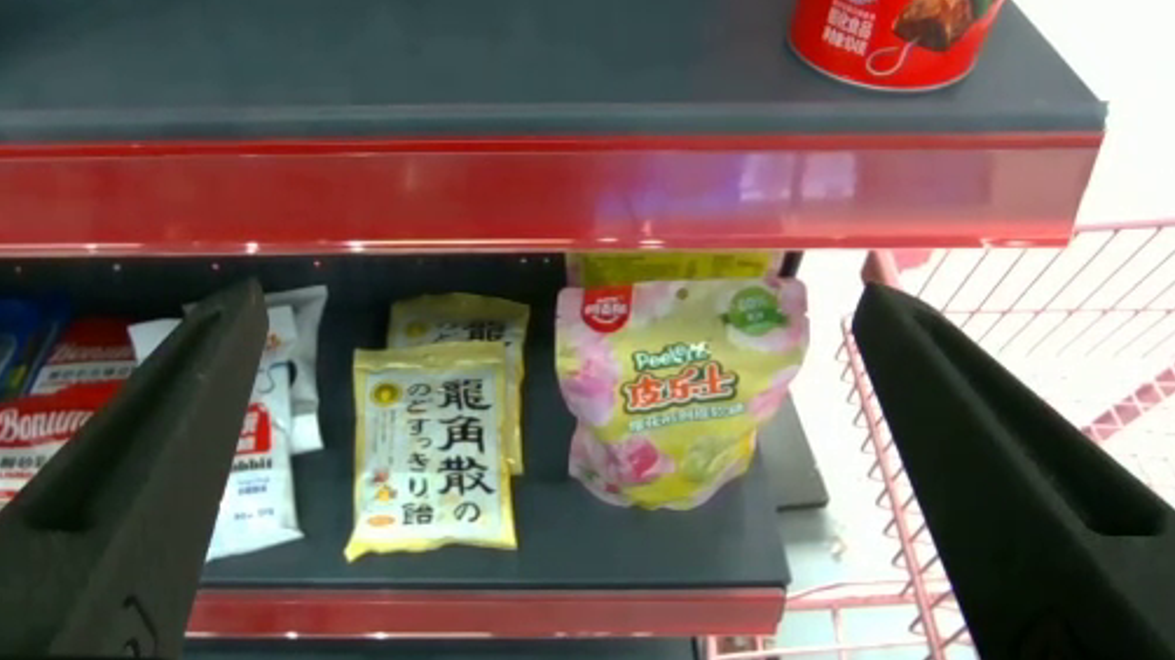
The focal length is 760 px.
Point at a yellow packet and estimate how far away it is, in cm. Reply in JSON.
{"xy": [431, 389], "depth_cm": 67.1}
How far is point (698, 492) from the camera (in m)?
0.668
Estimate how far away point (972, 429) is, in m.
0.095
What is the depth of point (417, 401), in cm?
66.7
